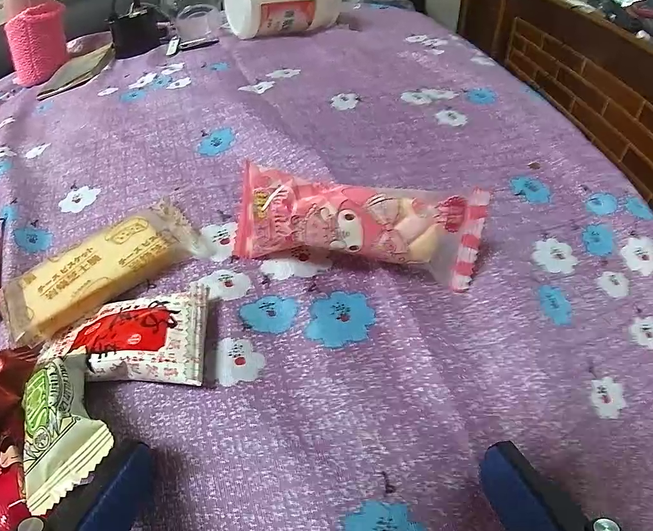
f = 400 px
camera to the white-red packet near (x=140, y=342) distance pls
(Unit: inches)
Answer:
4.7 in
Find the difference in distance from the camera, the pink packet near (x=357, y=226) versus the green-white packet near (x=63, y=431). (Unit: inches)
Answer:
2.2 in
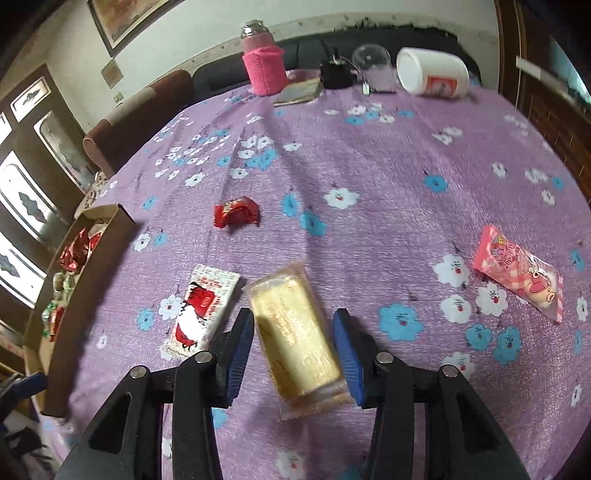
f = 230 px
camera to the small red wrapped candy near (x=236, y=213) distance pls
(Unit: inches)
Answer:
7.1 in
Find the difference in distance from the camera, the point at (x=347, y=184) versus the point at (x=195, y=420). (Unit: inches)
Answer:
5.4 in
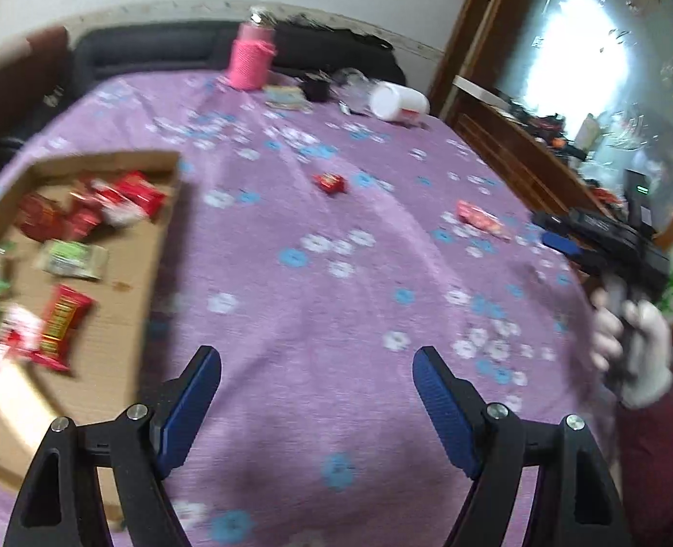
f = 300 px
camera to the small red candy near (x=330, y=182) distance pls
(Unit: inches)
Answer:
12.8 in
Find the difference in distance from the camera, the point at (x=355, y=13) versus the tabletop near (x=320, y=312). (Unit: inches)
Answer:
39.2 in
